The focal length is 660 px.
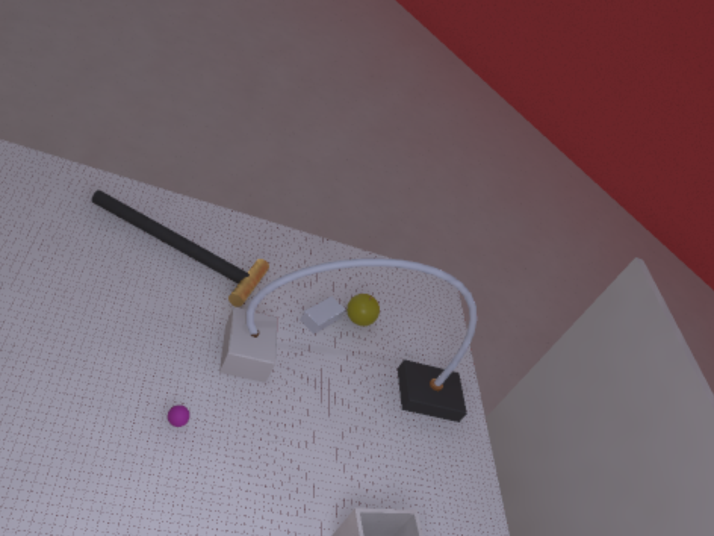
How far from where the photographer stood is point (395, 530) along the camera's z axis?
2.925 feet

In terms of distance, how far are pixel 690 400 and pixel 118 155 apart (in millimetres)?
1924

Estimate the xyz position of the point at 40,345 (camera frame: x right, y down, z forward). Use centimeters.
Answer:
(-43.4, 10.7, 91.5)

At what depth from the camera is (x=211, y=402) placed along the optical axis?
96.2 centimetres

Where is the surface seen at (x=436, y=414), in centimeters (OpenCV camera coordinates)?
(13.4, 24.5, 110.9)

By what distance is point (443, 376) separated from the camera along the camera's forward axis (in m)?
1.11

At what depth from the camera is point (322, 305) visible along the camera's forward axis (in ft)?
3.82

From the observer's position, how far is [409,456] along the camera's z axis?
1.04 m

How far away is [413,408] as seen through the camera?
3.591ft

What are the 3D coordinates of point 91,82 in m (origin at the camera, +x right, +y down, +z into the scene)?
(-1.008, -0.704, 2.549)

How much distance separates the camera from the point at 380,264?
0.99 meters

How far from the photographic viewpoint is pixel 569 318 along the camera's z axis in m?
2.74

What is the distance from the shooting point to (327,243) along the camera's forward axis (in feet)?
4.38
